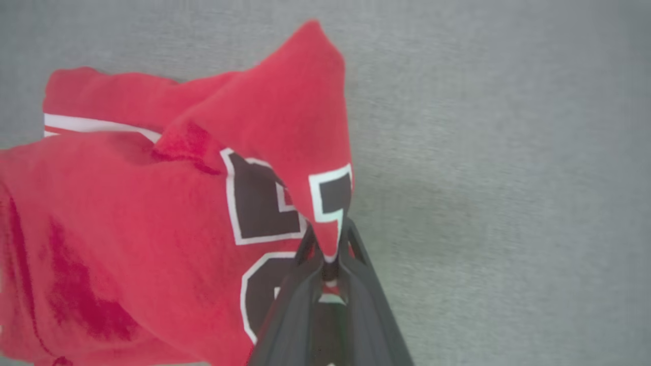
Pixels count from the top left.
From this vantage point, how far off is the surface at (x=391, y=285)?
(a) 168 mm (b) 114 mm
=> (a)
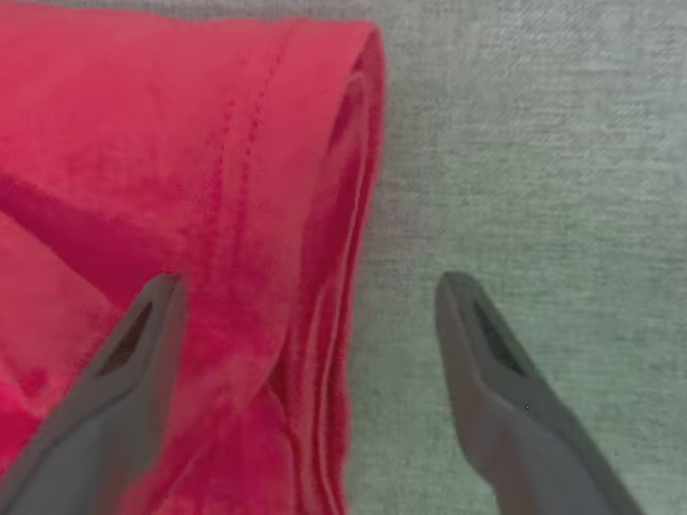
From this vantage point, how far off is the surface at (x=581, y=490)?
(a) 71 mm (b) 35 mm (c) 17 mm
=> (a)
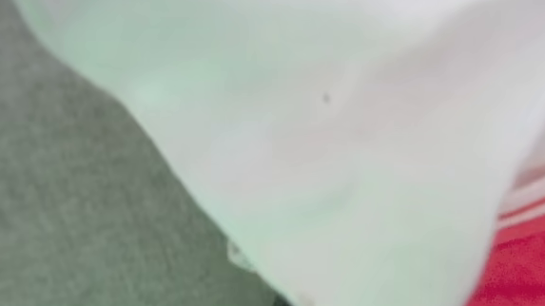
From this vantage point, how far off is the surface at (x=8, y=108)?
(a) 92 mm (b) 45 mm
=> (a)
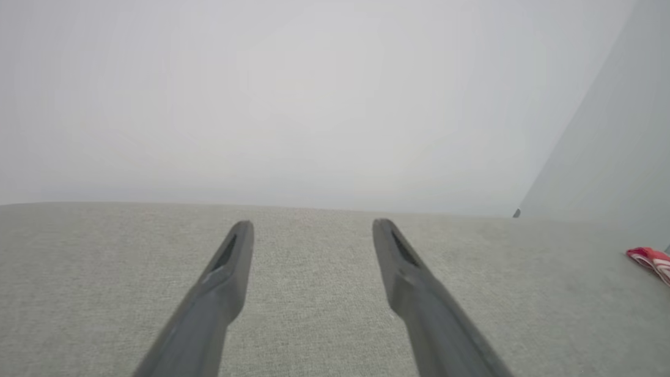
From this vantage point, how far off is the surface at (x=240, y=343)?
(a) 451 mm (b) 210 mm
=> (b)
